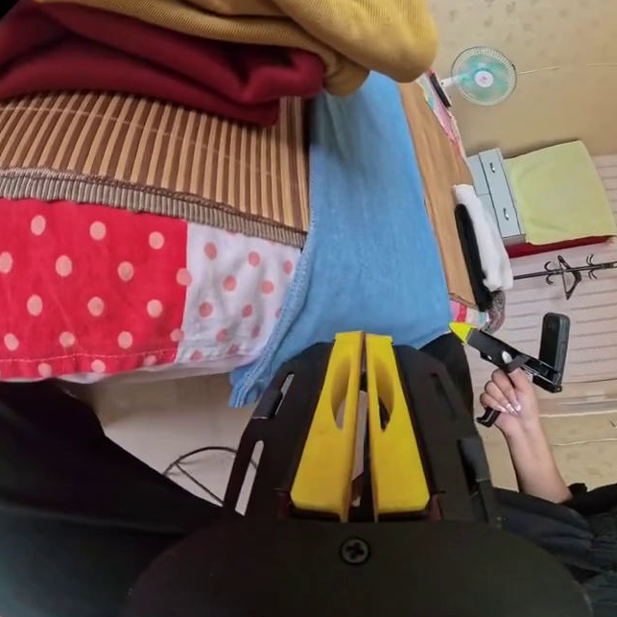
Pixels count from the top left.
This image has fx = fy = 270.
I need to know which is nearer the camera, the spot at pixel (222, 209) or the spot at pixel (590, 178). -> spot at pixel (222, 209)
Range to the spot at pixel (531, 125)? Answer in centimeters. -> 163
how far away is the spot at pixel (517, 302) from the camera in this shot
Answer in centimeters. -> 243
